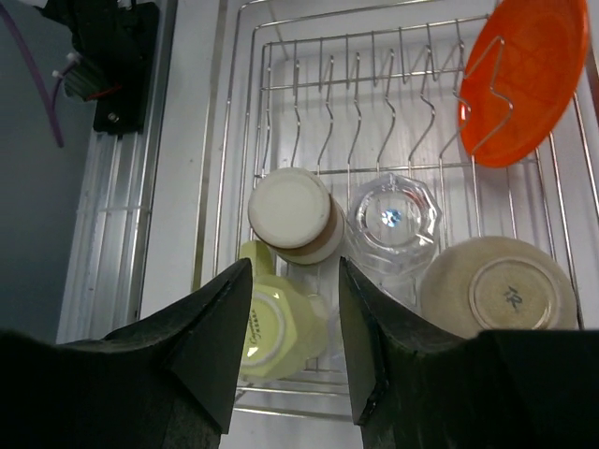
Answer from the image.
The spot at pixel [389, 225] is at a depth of 27 centimeters.
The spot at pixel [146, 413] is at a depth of 6 centimeters.
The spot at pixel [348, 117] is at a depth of 42 centimeters.
